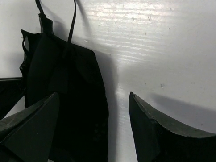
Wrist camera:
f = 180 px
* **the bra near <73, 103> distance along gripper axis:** 0.6 in
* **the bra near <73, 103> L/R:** left
